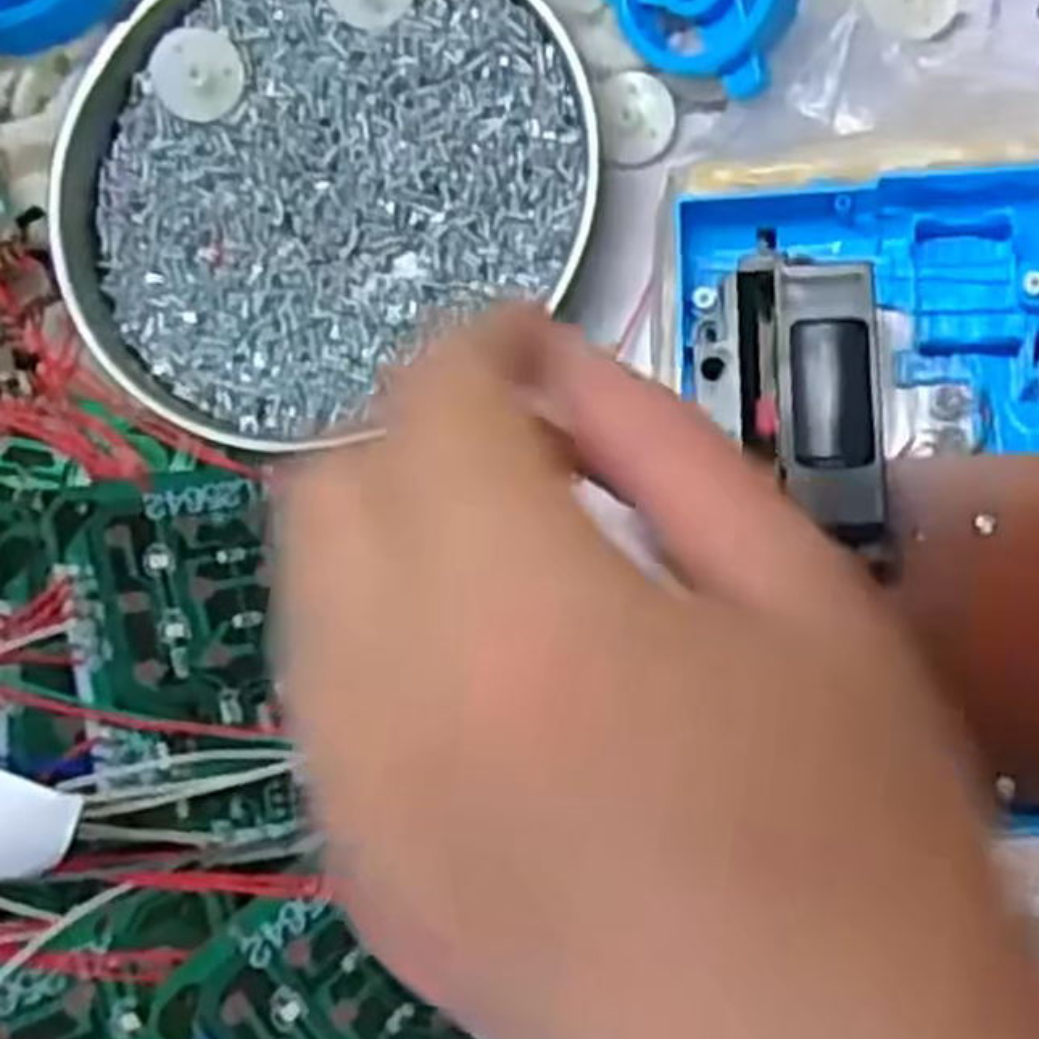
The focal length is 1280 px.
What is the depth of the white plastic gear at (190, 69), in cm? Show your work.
Edges: (147, 75), (245, 75)
Real size ≈ 2.5 cm
Size in the image = 245 − 147 = 98 px
Depth = focal length × real size / size in the image = 1280 × 2.5 / 98 = 32.7 cm
